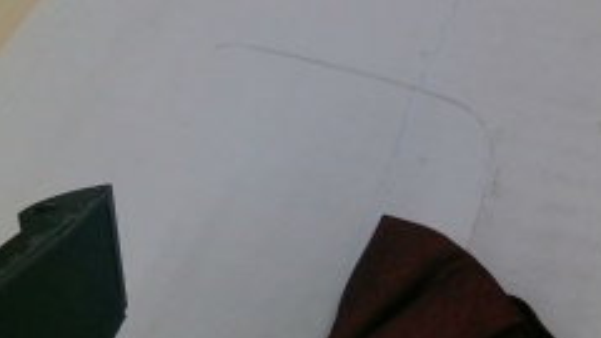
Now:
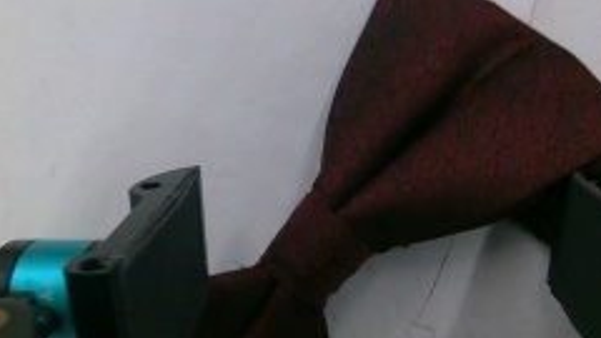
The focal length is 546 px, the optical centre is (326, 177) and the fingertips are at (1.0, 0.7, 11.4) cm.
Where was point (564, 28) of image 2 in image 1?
[491, 249]
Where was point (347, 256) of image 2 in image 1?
out of view
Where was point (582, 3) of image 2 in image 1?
[502, 234]
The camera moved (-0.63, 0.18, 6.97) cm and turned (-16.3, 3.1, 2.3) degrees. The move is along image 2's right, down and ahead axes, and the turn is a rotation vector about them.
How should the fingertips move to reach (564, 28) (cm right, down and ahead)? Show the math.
In image 1: (491, 249)
Lens distortion: small
With the camera's turn undone = (491, 249) rotated by (16.3, -3.1, -2.3) degrees = (459, 87)
Shift in x = 459 - 564 = -105 px
Pixels from centre = 459 - 326 = 133 px
Depth = (focal length * move right - pixels from centre * move ahead) / shift = (546 * (-0.63) - 133 * 6.97) / (-105) = (-343.98 - 927.01) / (-105) = -1270.99 / (-105) = 12.1 cm
Right of the camera = (x - centre x) * depth / focal length = (564 - 326) * 12.1 / 546 = 5.3 cm
Down from the camera = (y - centre y) * depth / focal length = (28 - 177) * 12.1 / 546 = -3.3 cm
From the fingertips = (right, down, depth) - fingertips = (5.3, -3.3, 12.1) - (1.0, 0.7, 11.4) = (4.3, -4.0, 0.7) cm
Between the fingers? no
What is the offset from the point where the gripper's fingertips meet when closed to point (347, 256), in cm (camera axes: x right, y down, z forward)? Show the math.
In image 1: out of view, so can't triangulate
Depth by eye: about 8.9 cm
Right of the camera = (x - centre x) * depth / focal length = (347 - 326) * 8.9 / 546 = 0.3 cm
Down from the camera = (y - centre y) * depth / focal length = (256 - 177) * 8.9 / 546 = 1.3 cm
From the fingertips = (right, down, depth) - fingertips = (0.3, 1.3, 8.9) - (1.0, 0.7, 11.4) = (-0.7, 0.6, -2.5) cm
Between the fingers? maybe
